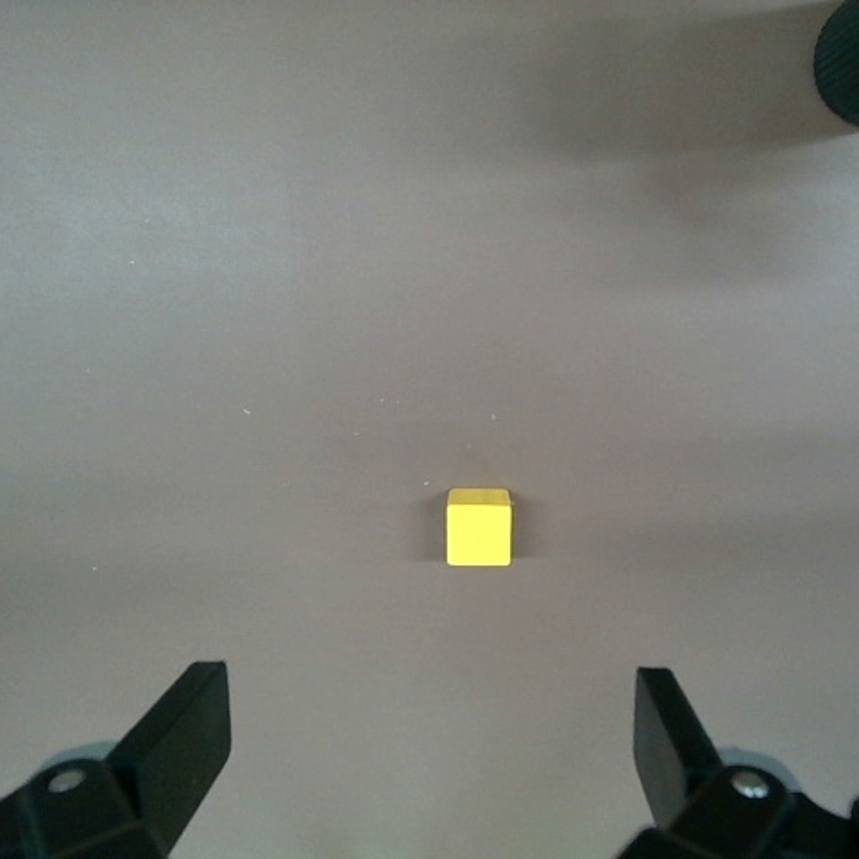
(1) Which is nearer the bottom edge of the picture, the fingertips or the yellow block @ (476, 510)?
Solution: the fingertips
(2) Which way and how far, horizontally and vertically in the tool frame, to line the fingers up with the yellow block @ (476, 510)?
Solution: 0.009 m right and 0.043 m down
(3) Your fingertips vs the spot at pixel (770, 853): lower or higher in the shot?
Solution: higher
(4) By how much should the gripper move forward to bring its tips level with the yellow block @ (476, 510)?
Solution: 0.363 m
